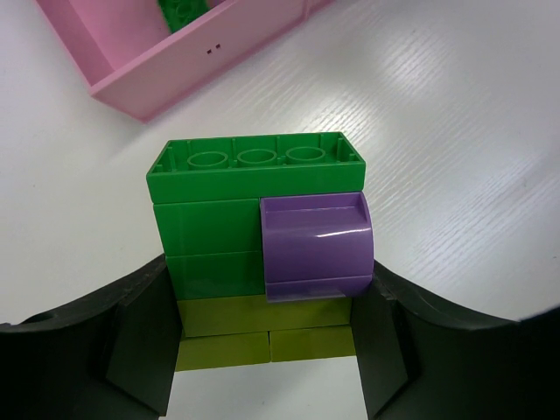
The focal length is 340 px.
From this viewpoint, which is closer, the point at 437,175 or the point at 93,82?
the point at 93,82

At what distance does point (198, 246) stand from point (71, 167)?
20.9 centimetres

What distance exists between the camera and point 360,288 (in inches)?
4.02

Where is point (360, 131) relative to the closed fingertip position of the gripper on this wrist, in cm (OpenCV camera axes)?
(6.5, -7.9, 11.2)

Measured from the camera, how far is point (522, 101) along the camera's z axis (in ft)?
0.855

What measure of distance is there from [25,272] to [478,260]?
351 mm

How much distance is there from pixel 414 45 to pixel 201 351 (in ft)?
0.844

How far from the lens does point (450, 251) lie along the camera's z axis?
0.264 metres

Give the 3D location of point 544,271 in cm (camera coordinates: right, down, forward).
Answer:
(20.3, 4.8, 26.4)

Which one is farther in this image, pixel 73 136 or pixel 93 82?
pixel 73 136

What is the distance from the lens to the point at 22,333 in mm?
52

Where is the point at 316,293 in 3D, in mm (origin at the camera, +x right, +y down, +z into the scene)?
(10, 25, 102)

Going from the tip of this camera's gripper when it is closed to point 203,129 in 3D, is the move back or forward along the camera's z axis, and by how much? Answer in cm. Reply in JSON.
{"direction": "forward", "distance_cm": 11.2}

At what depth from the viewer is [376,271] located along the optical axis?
0.110 metres

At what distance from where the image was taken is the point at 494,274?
26.4 cm

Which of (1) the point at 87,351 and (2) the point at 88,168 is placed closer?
(1) the point at 87,351

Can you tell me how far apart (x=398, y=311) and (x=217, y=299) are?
0.211ft

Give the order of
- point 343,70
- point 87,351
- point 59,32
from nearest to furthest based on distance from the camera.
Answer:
1. point 87,351
2. point 59,32
3. point 343,70

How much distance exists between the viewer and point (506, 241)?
26.3 cm

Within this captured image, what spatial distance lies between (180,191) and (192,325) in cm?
5.4

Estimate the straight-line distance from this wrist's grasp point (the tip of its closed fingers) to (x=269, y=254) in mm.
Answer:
54

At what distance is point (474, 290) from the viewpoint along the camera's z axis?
0.264 m

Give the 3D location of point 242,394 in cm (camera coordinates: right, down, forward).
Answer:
(-3.2, 14.4, 26.6)

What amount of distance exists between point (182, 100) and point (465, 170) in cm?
22.4

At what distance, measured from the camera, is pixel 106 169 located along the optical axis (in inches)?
10.30

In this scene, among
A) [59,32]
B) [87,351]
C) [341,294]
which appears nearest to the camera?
[87,351]

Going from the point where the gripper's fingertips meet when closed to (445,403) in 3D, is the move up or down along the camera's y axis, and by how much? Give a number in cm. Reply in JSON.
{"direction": "down", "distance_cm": 1.8}
